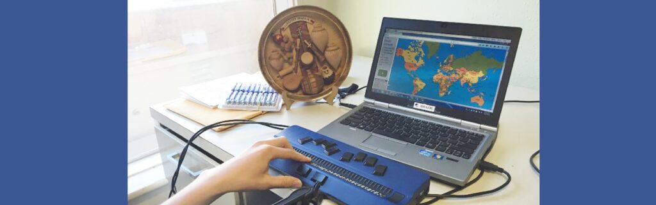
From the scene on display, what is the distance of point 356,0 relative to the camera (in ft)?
5.45

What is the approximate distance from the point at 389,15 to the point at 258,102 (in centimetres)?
68

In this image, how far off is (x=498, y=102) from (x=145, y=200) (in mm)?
1177

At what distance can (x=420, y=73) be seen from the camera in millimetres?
1024

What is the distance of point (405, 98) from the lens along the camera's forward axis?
1041 millimetres

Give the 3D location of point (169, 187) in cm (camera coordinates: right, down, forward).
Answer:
(-53, 29, 141)

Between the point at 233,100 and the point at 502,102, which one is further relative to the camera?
the point at 233,100

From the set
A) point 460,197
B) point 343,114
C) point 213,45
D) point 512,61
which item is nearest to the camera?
point 460,197

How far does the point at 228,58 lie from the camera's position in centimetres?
160

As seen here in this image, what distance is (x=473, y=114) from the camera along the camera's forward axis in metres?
0.94

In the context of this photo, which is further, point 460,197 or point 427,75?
point 427,75

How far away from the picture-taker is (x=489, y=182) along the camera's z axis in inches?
30.5

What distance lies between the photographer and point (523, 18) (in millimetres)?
1234

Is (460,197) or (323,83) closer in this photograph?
(460,197)

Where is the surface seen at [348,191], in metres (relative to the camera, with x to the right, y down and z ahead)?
(0.03, 0.15, 0.73)

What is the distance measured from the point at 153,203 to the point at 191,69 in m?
0.48

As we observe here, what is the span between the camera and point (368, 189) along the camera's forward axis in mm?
724

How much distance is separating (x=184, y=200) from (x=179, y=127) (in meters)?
0.40

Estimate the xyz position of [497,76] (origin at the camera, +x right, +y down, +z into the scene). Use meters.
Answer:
(0.37, -0.06, 0.91)

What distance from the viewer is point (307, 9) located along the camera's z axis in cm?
114

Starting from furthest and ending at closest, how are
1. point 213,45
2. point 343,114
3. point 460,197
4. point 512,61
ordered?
point 213,45 > point 343,114 > point 512,61 > point 460,197

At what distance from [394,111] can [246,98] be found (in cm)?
41

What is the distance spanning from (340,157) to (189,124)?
455mm
